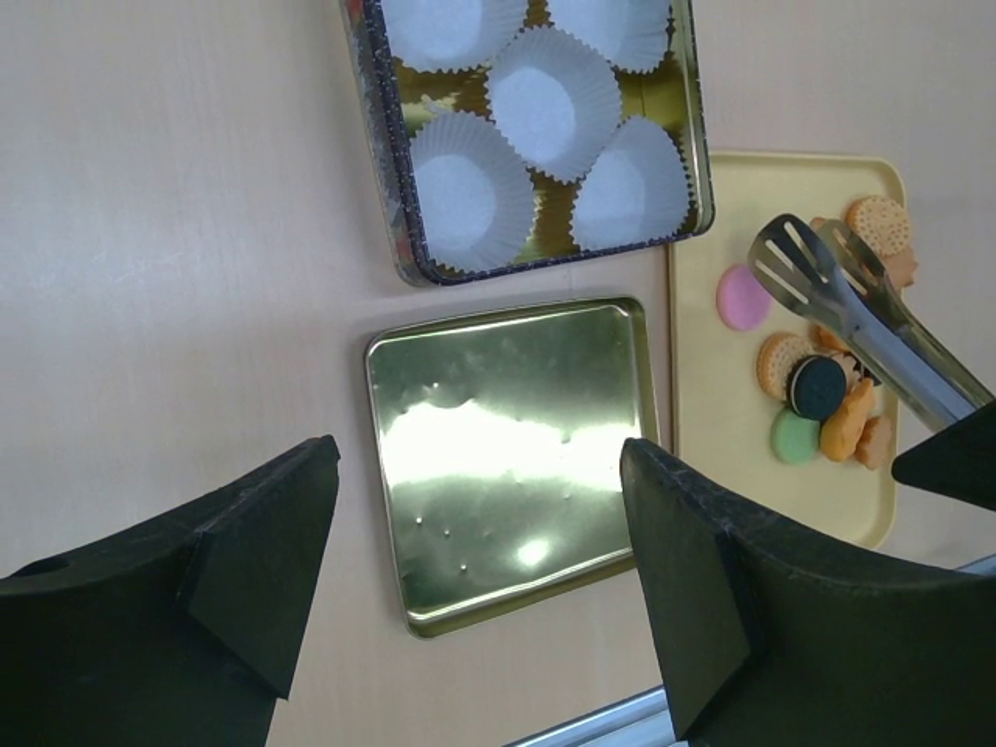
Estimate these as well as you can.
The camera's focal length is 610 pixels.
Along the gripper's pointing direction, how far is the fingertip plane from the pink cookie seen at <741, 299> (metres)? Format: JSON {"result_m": 0.220}
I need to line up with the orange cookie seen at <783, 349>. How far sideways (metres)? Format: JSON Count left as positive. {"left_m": -0.202}
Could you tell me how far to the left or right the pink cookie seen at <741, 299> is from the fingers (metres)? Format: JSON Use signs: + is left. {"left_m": -0.169}
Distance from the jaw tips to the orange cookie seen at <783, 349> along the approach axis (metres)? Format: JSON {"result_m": 0.202}
